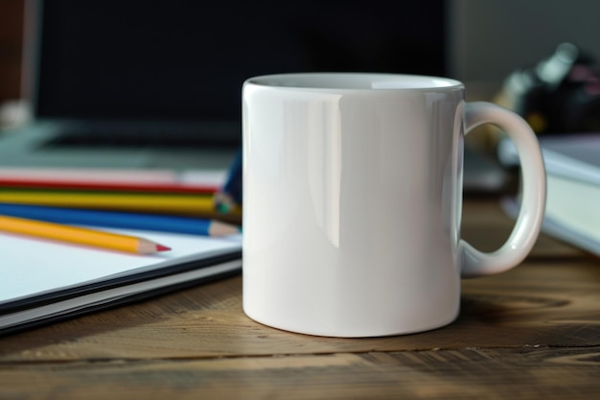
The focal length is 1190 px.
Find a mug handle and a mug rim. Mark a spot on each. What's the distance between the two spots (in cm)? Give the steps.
Mug handle: pixel (529, 194), depth ~ 44.9 cm
Mug rim: pixel (355, 82), depth ~ 47.8 cm
Gap in the image plane ~ 7.9 cm
Depth gap = 47.8 - 44.9 = 2.9 cm
Straight-line distance = sqrt(gap in the image plane**2 + depth gap**2) = sqrt(7.9**2 + 2.9**2) = 8.4 cm
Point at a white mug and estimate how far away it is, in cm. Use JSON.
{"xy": [366, 202], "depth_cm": 41.7}
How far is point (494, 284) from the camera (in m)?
0.50
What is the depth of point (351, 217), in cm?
41.7
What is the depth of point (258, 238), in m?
0.44
